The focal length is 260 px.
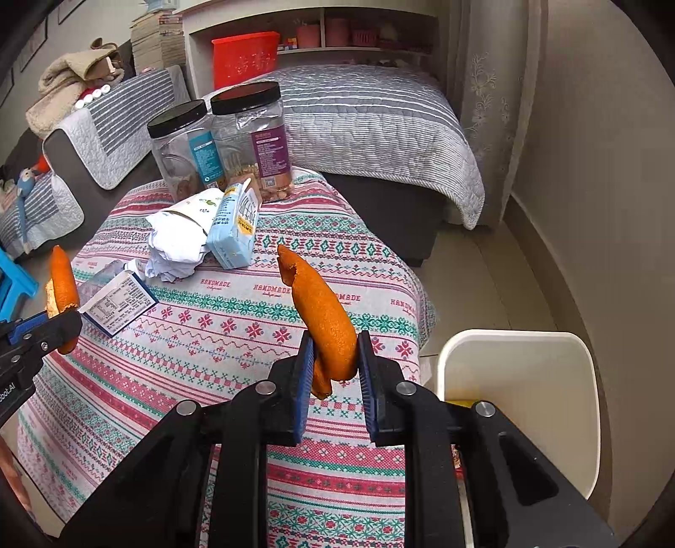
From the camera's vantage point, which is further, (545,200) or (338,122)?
(545,200)

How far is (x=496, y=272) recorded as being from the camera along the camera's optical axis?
60.5 cm

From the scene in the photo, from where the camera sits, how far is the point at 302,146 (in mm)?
378

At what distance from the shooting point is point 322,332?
0.348 ft

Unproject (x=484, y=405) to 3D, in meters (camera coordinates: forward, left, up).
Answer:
(0.064, -0.045, -0.040)

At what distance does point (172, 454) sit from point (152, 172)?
3.664 ft

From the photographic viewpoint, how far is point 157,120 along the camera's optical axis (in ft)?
0.814

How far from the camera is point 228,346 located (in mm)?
228

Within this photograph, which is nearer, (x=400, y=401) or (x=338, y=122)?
(x=400, y=401)

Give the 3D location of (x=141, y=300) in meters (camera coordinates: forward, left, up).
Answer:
(0.236, 0.227, -0.029)

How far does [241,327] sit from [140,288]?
132 mm

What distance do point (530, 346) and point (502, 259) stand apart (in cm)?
49.1

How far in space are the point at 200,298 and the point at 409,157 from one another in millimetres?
351

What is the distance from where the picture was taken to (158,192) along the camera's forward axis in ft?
1.282

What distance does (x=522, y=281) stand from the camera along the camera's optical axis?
23.00 inches

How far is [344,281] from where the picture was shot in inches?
10.61

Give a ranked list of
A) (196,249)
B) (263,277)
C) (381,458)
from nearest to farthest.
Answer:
1. (381,458)
2. (196,249)
3. (263,277)
